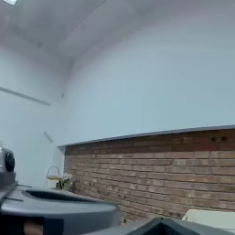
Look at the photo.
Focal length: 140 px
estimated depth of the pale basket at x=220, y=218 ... 47 cm.
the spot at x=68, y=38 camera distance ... 256 cm.
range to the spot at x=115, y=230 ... 8 cm.
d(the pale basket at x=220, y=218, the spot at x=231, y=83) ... 84 cm.
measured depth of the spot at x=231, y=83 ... 68 cm.
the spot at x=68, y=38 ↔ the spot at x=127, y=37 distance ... 137 cm.
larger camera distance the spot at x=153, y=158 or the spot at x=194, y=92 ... The spot at x=153, y=158.
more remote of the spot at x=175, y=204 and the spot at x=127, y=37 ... The spot at x=127, y=37.
